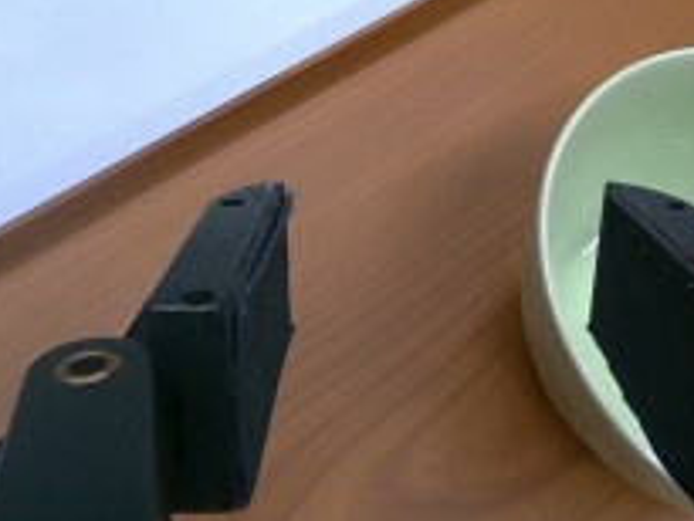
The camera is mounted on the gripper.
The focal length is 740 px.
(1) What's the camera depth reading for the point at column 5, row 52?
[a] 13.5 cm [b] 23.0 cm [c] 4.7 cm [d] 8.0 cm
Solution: b
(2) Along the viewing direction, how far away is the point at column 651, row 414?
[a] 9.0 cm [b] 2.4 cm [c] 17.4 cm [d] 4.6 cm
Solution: a
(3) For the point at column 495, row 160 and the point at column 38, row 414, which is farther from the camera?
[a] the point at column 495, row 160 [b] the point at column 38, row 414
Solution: a
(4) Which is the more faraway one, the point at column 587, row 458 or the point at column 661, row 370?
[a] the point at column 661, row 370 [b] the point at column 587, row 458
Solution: b
